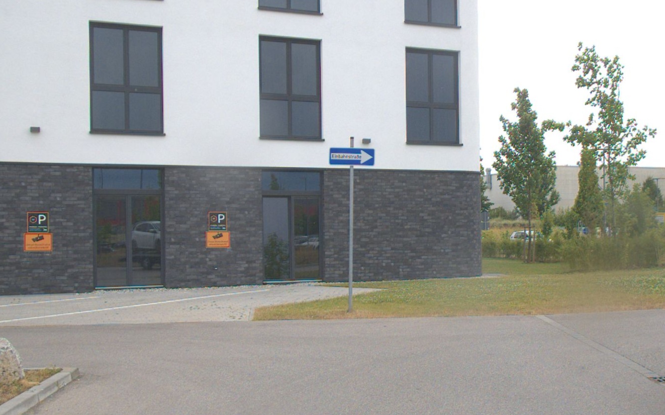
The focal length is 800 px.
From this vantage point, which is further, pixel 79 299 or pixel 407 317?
pixel 79 299

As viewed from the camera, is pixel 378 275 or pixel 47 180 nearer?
pixel 47 180

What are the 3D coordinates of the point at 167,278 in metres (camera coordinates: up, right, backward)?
(-1.67, -4.05, -20.04)

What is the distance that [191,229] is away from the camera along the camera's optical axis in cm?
2013

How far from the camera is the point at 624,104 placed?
81.3 ft

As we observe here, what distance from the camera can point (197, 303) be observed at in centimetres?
1611

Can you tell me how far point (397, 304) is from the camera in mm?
15554

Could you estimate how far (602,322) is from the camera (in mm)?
12208

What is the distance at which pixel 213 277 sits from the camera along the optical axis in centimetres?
2025

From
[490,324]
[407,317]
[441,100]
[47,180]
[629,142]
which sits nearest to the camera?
[490,324]

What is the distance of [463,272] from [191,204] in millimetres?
7799

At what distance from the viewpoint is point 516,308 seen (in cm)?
1400

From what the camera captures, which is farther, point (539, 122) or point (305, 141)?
point (539, 122)

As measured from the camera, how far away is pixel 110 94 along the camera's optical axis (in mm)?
19924

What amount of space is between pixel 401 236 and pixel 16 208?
965 centimetres

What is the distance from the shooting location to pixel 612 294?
15303 mm

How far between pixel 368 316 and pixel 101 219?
9047mm

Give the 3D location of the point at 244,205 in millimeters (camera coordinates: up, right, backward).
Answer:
(45, -2226, -20564)

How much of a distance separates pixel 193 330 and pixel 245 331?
79cm

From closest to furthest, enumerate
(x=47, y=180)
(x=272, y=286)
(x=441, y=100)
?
(x=47, y=180), (x=272, y=286), (x=441, y=100)

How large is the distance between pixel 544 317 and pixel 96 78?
1228 cm

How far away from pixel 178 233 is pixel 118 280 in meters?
1.83

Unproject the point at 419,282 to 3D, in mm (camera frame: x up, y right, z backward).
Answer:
(-1825, 2215, -20359)
